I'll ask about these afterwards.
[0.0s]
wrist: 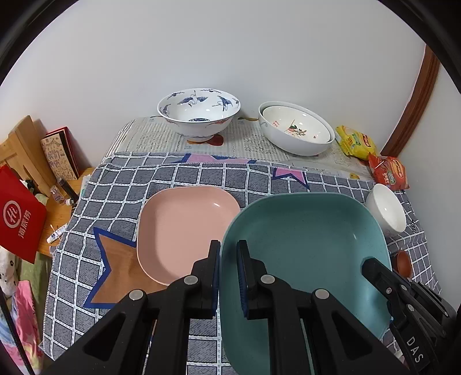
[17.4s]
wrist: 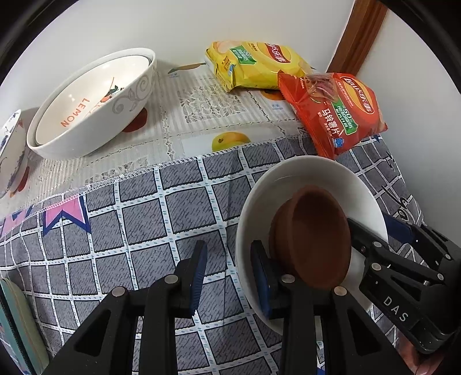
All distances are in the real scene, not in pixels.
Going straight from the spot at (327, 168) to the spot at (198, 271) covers four inches.
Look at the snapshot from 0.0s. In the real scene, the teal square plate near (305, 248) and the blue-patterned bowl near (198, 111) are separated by sixteen inches, point to point.
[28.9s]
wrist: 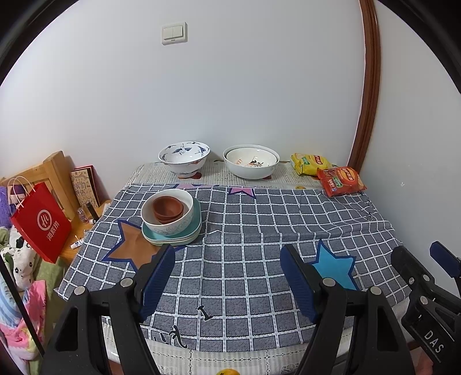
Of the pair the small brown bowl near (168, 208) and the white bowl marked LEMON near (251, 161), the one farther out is the white bowl marked LEMON.
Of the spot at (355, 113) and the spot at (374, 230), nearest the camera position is the spot at (374, 230).
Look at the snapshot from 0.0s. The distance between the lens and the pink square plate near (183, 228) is ten inches.
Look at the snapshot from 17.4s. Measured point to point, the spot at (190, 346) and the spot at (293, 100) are ten inches apart.
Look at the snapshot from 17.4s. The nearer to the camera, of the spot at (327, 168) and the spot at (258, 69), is the spot at (327, 168).
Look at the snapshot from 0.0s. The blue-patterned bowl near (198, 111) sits sixteen inches from the camera.
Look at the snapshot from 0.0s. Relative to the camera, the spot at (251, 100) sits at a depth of seventeen inches.
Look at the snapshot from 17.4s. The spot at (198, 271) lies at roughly three inches from the camera.
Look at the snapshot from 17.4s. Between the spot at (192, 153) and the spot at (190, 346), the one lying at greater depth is the spot at (192, 153).
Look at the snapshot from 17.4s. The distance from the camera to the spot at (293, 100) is seven inches.
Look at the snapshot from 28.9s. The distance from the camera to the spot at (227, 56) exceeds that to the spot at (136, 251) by five inches.
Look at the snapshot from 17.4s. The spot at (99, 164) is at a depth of six inches.
